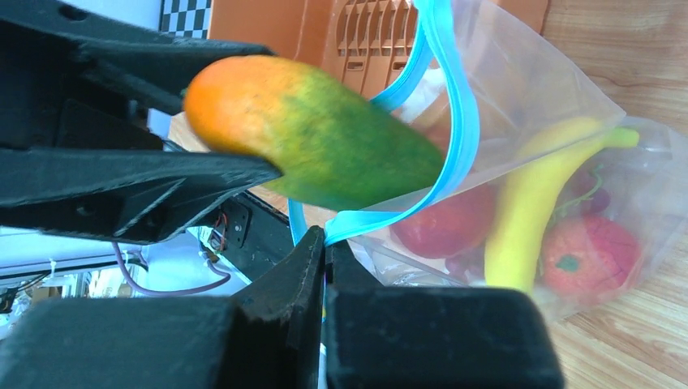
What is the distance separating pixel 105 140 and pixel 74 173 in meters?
0.05

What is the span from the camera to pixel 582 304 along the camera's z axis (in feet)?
0.90

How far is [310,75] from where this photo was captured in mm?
144

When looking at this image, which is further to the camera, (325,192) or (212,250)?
(212,250)

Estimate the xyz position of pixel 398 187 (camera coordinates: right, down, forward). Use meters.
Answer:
(0.028, -0.002, 0.165)

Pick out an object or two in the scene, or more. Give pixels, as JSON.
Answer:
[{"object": "teal zipper strip", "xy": [458, 138]}, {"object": "clear zip-top bag", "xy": [528, 90]}]

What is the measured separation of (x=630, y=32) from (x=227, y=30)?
1.203 ft

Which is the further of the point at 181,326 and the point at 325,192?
the point at 325,192

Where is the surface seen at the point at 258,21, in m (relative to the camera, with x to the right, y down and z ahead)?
(-0.093, -0.194, 0.392)

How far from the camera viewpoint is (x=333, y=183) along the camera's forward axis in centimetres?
15.2

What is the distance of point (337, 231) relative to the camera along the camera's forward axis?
0.13 metres

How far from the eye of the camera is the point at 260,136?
5.32 inches

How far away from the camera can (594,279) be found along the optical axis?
0.27 metres

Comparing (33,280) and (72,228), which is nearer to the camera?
(72,228)

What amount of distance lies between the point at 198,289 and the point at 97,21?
1.998ft

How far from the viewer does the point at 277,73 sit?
13.8 cm

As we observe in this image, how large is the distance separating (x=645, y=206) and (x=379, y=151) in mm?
232

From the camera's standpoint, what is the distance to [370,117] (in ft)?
0.51
